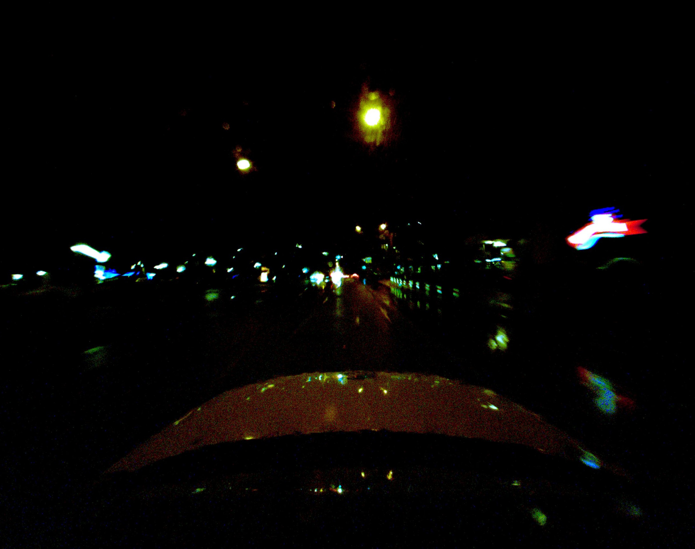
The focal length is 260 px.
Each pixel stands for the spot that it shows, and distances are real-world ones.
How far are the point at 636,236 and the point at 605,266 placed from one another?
1.67m

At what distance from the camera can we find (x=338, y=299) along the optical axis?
43.0 feet

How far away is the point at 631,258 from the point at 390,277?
24.1 meters

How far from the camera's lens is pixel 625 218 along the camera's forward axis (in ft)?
26.8

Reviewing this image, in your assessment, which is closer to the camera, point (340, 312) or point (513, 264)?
point (340, 312)

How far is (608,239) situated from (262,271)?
45.6 metres

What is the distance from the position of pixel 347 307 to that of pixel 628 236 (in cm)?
943

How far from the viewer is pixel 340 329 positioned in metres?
6.49

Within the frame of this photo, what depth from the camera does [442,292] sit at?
12.7 metres

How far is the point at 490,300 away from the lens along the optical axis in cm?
896

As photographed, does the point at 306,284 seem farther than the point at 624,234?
Yes

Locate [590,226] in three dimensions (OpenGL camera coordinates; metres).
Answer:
(8.75, 1.69, -9.56)

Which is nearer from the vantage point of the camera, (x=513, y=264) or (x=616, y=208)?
(x=616, y=208)

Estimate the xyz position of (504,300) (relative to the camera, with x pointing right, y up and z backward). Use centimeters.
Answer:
(519, -92, -889)

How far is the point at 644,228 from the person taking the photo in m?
7.69

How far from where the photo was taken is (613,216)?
28.0 ft

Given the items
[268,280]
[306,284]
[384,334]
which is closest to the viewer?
[384,334]

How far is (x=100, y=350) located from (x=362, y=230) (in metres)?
53.3

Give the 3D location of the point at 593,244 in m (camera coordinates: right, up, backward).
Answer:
(8.89, 1.02, -9.59)

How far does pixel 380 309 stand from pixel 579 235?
829 centimetres

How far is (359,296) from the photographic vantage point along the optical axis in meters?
14.7

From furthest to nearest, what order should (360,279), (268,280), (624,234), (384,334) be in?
(360,279) → (268,280) → (624,234) → (384,334)

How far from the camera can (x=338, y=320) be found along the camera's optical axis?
7.57 meters
